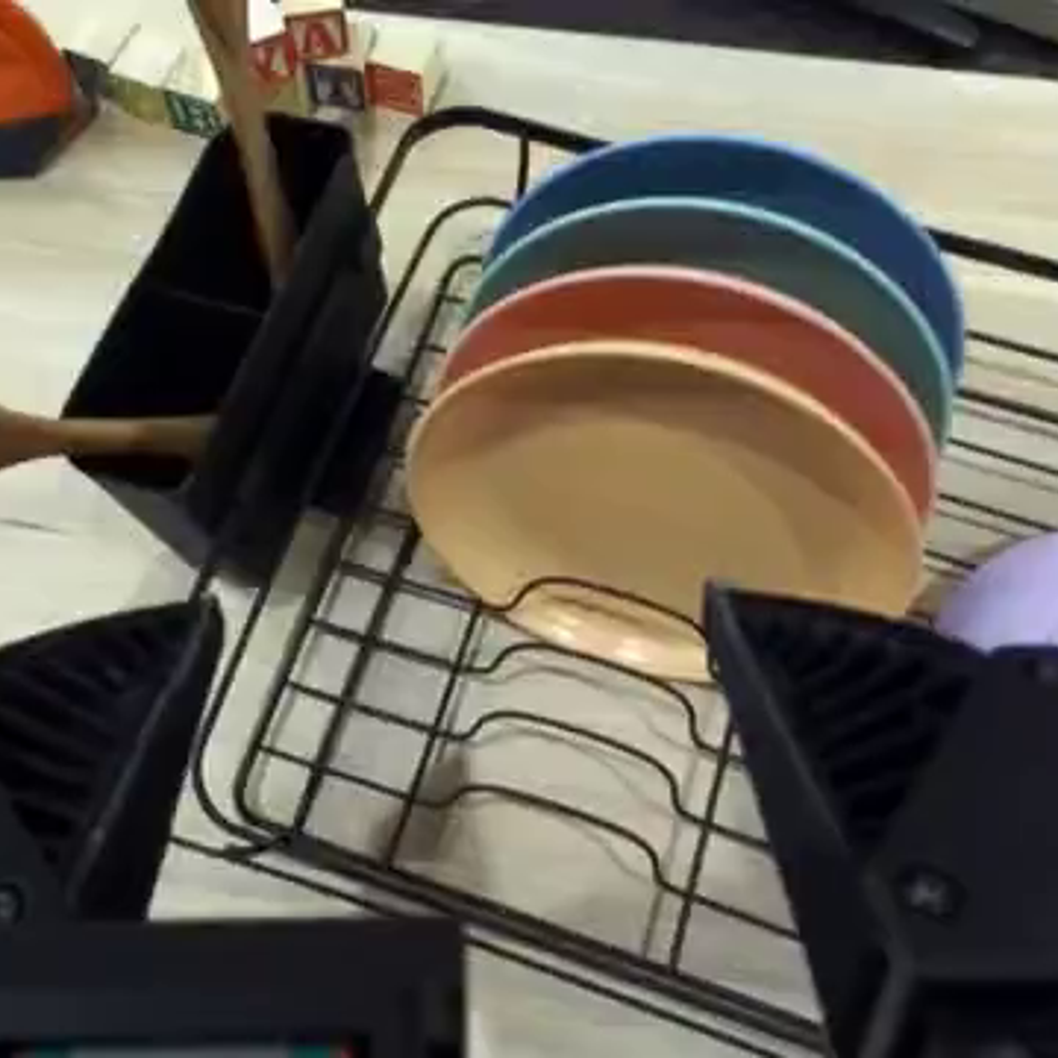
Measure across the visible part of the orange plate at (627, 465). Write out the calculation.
True span ≈ 17.2 cm
Edges: (414, 430), (911, 584)
Span in pixels = √((911 − 414)² + (584 − 430)²) = 520 px
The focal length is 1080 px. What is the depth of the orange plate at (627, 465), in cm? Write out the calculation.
Distance from the camera = focal length × true span ÷ span in pixels = 1080 × 17.2 ÷ 520 = 35.7 cm
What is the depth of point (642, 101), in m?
0.559
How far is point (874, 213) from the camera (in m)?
0.330
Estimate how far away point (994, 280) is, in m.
0.515
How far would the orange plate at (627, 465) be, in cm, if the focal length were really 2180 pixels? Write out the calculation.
Distance from the camera = focal length × true span ÷ span in pixels = 2180 × 17.2 ÷ 520 = 72.1 cm
